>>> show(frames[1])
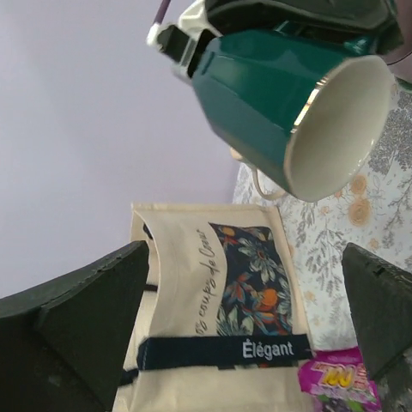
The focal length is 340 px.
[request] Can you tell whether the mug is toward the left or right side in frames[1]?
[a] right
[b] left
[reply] a
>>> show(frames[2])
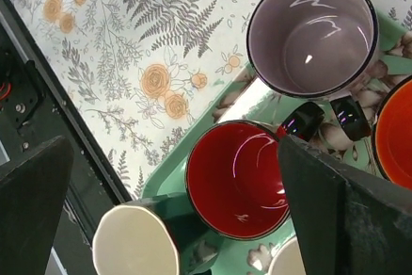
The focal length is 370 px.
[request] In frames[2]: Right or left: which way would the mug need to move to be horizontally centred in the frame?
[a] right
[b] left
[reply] b
